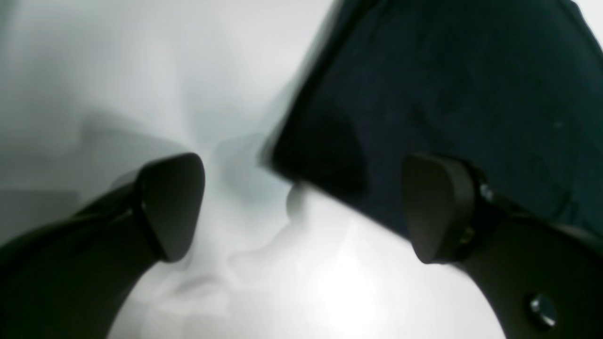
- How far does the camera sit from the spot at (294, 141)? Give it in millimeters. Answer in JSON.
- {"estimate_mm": 151}
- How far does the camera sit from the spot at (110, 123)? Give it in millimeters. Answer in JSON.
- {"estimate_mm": 116}
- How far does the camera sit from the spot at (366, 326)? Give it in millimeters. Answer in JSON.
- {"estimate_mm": 165}
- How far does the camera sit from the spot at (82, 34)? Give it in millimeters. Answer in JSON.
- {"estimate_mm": 112}
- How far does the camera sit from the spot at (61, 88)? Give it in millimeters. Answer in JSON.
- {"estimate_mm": 110}
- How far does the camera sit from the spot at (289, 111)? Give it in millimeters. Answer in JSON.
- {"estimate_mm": 149}
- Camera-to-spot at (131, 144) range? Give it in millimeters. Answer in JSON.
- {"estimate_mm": 119}
